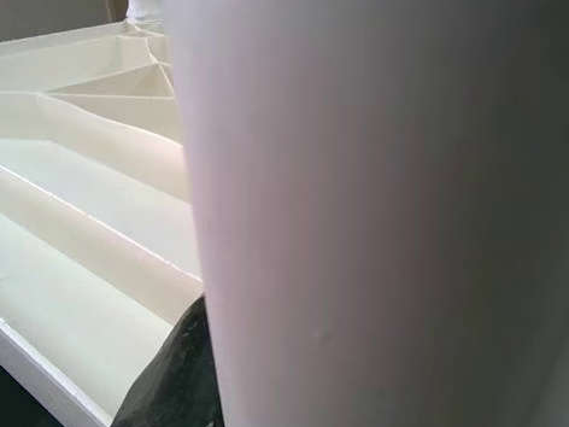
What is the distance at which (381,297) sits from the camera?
0.054 m

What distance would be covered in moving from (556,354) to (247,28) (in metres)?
0.054

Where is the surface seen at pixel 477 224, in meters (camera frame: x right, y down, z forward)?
(0.020, 0.001, 0.050)

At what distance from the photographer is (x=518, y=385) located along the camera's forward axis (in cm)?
5.9

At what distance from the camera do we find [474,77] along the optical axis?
4.3cm

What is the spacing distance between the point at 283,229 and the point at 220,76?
18 millimetres

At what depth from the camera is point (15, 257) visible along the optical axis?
0.182 meters

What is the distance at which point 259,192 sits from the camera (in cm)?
5.4

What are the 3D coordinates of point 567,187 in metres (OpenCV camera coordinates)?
(0.029, -0.003, 0.049)

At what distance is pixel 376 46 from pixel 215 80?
1.8 centimetres

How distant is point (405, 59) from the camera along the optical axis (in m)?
0.043

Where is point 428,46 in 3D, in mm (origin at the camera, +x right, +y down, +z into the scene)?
(13, -15, 43)

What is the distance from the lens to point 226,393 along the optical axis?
61 mm

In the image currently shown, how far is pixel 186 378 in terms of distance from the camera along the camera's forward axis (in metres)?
0.062

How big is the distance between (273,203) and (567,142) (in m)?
0.030

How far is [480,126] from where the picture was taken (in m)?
0.045
